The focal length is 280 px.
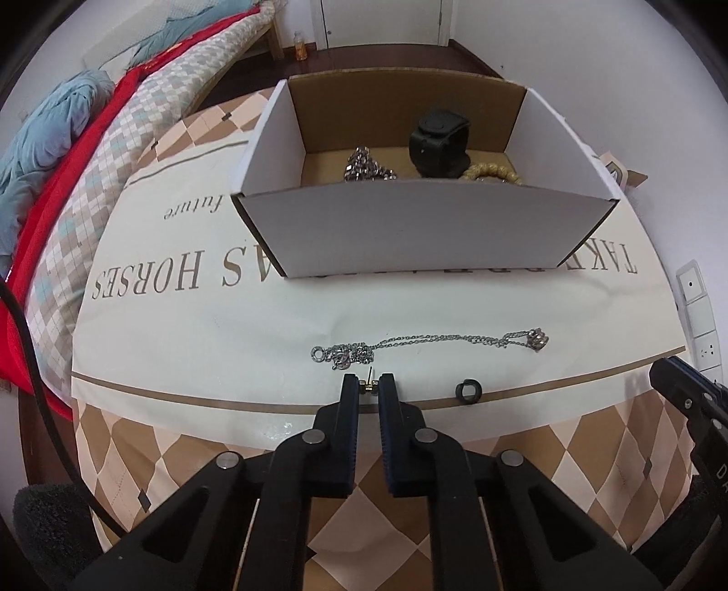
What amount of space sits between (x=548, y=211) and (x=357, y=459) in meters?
0.148

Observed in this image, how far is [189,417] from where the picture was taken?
131 millimetres

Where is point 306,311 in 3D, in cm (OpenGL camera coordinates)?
(-3.3, -0.1, -15.1)

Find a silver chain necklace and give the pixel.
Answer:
[364,354]

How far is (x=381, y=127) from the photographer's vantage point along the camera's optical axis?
0.178 m

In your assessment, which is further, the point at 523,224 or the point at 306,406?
the point at 306,406

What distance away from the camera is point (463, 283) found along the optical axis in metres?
0.153

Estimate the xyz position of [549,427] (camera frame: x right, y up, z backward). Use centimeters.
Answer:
(10.3, -6.6, -12.1)

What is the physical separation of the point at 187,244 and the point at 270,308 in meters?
0.095

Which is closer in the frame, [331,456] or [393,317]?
[331,456]

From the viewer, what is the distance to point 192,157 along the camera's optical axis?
21.6 cm

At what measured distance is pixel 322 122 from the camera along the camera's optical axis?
17.2 centimetres

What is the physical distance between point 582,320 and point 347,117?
8.43 inches

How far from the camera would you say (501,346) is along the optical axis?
139 mm

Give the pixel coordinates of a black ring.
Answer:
(467, 391)

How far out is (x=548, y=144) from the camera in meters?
0.131

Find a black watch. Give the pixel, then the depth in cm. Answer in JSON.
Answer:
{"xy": [439, 143], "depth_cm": 12.8}

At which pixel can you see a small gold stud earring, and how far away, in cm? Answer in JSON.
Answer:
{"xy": [370, 385], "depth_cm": 13.4}

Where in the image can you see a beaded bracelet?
(492, 172)

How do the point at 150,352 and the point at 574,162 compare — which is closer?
the point at 574,162

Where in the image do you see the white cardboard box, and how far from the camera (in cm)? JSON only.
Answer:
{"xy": [423, 232], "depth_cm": 12.0}

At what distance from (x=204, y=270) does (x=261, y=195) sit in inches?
3.97

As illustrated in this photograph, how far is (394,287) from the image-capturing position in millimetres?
154
